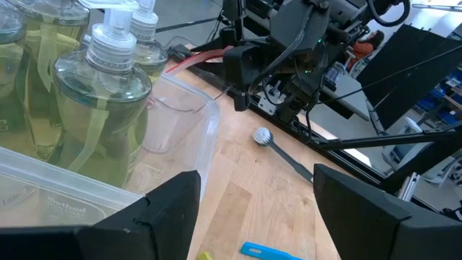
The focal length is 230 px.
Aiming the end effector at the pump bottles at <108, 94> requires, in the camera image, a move up.
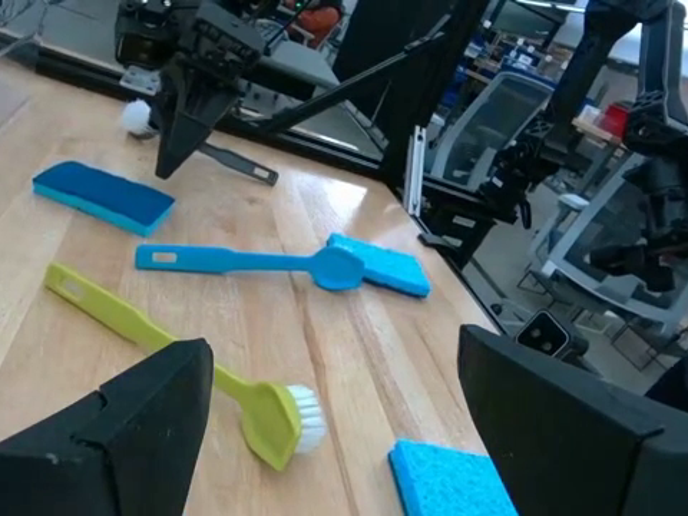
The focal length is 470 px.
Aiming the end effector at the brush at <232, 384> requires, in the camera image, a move down.
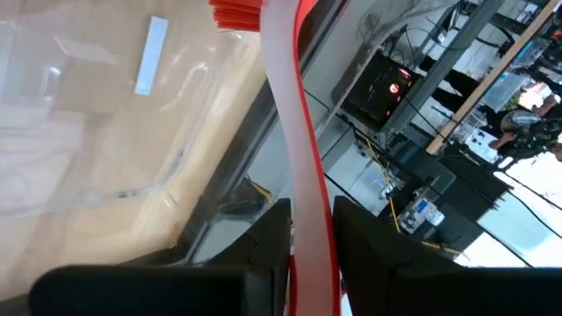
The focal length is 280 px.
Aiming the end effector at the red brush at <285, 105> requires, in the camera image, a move up.
